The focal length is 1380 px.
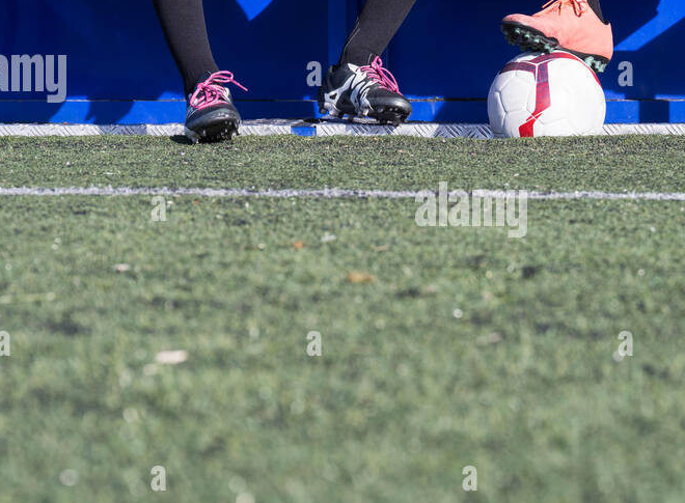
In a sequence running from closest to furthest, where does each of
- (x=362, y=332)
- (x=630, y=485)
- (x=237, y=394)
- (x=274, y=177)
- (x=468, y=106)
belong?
(x=630, y=485)
(x=237, y=394)
(x=362, y=332)
(x=274, y=177)
(x=468, y=106)

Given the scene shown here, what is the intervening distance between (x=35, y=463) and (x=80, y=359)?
1.13 ft

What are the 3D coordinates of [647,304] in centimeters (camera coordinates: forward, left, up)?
(176, -39, -7)

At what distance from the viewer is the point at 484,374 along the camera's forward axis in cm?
144

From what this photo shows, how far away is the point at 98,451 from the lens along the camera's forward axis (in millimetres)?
1231

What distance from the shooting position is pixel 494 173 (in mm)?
3127

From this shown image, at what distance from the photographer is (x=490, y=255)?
2111 mm

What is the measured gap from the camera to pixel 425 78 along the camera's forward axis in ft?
16.0

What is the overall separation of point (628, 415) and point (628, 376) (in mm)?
131

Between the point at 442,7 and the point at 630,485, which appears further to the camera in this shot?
the point at 442,7

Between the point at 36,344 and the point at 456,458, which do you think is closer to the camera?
the point at 456,458

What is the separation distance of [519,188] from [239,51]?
2299mm

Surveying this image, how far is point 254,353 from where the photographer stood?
1.55 metres

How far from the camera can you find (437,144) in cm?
378

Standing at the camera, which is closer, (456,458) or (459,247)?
(456,458)

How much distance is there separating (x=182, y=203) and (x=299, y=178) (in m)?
0.44

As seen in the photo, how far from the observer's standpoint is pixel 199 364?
151cm

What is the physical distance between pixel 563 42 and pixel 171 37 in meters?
1.06

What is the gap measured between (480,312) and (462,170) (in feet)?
4.89

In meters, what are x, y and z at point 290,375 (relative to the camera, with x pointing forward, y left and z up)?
(1.46, 0.05, -0.13)

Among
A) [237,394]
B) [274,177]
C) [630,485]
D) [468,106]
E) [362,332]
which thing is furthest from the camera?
[468,106]

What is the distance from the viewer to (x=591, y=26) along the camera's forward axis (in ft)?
12.5

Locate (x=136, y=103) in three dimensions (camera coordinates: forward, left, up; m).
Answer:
(4.57, 0.67, 0.48)
